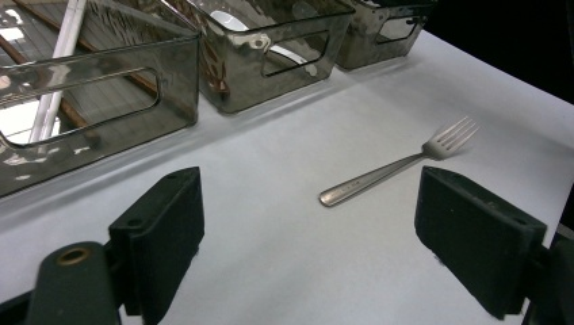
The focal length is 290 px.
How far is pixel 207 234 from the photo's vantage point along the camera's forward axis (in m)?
0.180

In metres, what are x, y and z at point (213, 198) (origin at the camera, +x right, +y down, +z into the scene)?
(-0.050, 0.024, 0.199)

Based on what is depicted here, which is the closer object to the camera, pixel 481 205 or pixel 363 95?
pixel 481 205

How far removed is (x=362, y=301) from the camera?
17.3cm

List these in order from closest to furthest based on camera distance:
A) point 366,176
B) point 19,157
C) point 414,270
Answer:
point 19,157 → point 414,270 → point 366,176

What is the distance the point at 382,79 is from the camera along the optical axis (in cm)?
37.1

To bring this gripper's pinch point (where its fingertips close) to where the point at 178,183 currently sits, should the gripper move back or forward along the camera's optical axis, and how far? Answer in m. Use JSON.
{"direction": "back", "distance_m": 0.027}

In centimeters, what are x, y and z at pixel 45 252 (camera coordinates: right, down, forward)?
(-12.7, 4.7, 15.4)

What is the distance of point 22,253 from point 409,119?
0.333 meters

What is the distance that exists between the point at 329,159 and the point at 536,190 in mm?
215

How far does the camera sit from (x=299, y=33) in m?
0.246

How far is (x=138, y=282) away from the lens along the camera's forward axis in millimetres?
65

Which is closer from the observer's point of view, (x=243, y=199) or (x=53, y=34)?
(x=243, y=199)

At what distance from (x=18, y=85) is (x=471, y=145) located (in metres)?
0.369

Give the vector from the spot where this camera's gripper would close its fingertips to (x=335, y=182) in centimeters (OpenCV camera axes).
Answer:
(2.9, 0.8, 12.0)

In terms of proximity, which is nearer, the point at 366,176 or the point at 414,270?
the point at 414,270

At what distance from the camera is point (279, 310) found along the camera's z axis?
0.160 meters

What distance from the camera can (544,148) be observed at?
34.5 cm

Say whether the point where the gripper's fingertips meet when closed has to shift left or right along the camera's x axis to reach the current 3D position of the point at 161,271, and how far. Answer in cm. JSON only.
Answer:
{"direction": "left", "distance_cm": 3.9}

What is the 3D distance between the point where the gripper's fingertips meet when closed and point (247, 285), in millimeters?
86

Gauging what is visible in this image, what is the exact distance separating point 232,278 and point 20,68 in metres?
0.144

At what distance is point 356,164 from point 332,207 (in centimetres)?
5.6

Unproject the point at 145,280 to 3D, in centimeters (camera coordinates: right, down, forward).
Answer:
(-3.2, 2.7, 6.5)

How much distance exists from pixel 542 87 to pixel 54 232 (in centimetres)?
67.7

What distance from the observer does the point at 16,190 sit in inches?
6.66

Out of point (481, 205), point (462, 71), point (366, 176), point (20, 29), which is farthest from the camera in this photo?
point (462, 71)

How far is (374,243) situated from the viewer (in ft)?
0.666
